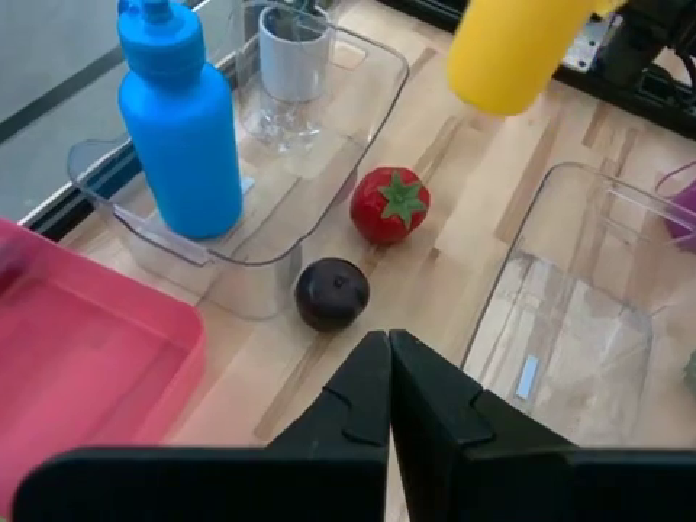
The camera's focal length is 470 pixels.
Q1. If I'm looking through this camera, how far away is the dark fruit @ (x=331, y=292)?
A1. approx. 346 millimeters

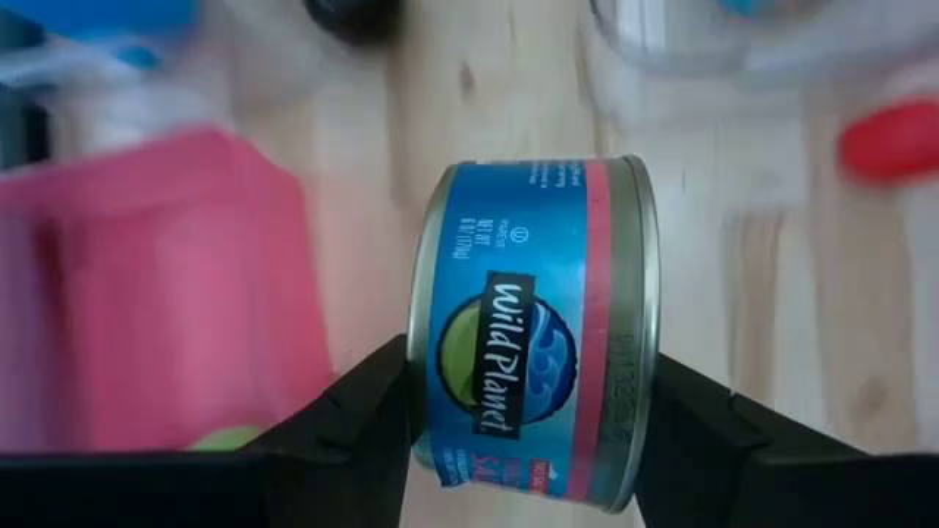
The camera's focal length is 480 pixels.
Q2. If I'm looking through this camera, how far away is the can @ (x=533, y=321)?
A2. approx. 82 millimeters

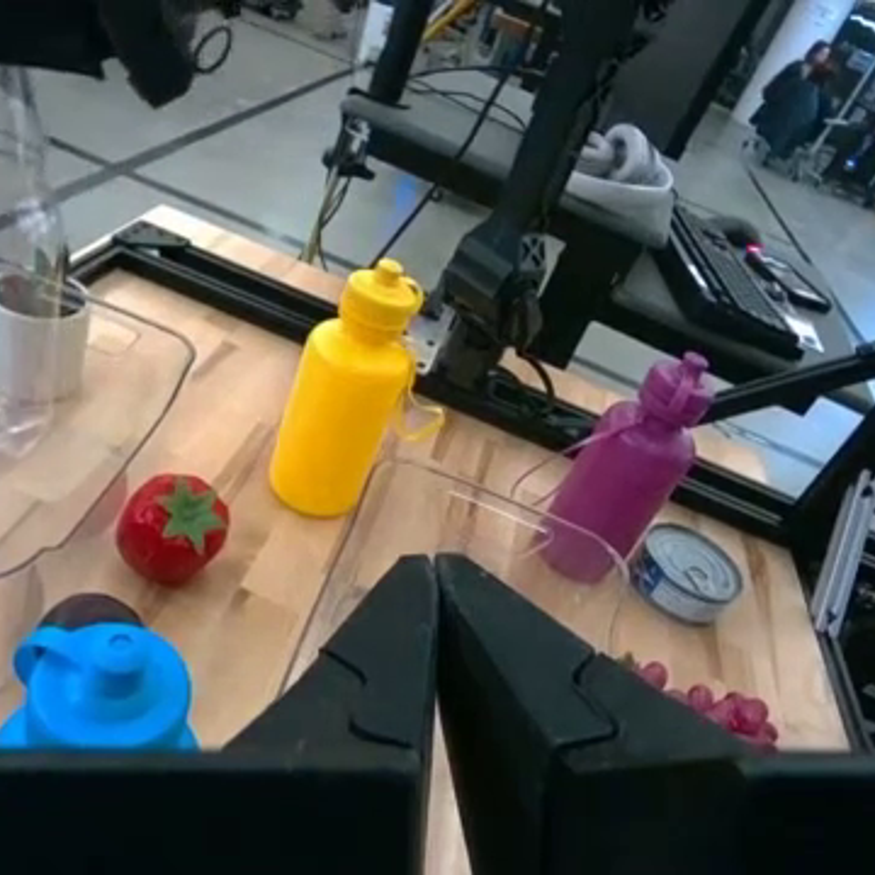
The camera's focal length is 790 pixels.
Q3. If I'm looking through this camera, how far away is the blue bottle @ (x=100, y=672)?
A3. approx. 220 millimeters

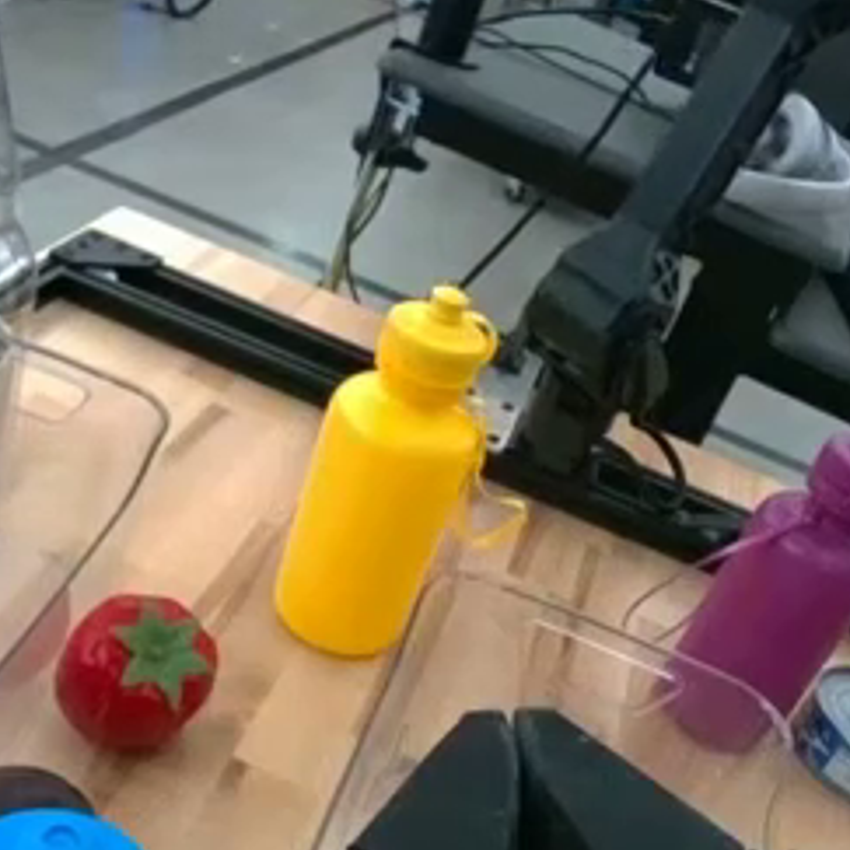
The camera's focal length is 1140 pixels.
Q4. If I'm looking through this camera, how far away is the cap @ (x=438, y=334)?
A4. approx. 502 millimeters

